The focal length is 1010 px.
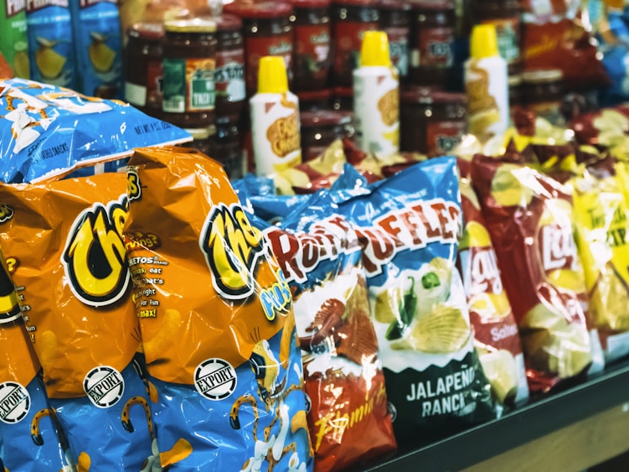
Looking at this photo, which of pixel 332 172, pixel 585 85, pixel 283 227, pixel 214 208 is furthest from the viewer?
pixel 585 85

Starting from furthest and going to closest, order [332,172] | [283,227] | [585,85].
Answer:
[585,85] → [332,172] → [283,227]

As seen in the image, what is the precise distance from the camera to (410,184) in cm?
145

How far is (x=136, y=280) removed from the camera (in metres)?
1.11

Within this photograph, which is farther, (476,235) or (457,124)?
(457,124)

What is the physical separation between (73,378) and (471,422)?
0.59 metres

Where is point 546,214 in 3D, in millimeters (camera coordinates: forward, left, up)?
(1574, -361, 34)

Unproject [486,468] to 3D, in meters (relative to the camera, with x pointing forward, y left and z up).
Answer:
(1.46, -0.25, -0.34)

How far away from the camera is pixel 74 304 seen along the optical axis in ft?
3.61

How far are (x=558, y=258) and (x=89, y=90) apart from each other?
807mm

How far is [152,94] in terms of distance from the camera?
5.24 feet

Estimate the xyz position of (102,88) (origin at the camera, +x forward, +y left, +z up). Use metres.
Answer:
(1.67, 0.35, 0.24)

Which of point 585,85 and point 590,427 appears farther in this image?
point 585,85

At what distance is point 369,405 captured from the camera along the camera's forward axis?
1.31m

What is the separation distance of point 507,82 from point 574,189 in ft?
1.53

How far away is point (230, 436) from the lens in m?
1.10

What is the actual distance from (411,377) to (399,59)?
30.0 inches

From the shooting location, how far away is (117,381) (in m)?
1.14

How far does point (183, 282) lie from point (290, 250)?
0.72 ft

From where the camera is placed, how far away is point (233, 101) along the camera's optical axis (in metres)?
1.68

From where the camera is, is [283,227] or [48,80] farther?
[48,80]

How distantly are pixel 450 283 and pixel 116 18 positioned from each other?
715 mm

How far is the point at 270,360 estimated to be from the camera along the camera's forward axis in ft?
3.73
